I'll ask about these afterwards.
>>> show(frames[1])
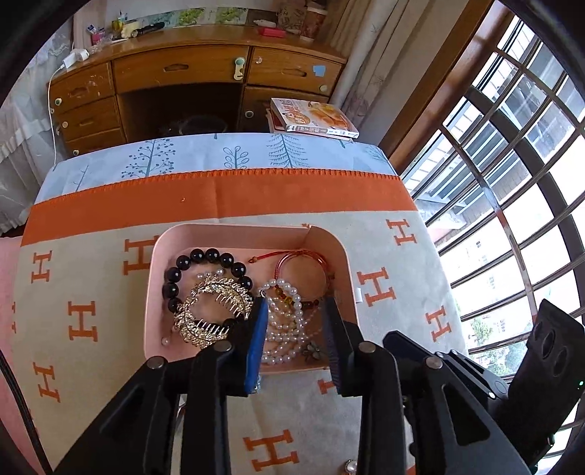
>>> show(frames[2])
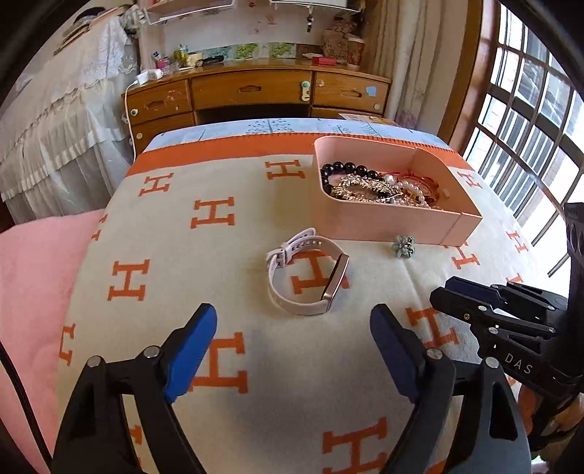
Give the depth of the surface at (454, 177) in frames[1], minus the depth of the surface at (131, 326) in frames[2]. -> 0.942 meters.
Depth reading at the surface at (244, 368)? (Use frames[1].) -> About 0.064 meters.
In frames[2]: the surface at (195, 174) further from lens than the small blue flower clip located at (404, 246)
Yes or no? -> Yes.
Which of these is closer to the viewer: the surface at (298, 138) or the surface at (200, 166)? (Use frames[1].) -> The surface at (200, 166).
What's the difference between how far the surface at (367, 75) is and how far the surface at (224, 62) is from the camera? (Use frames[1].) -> About 0.084 meters.
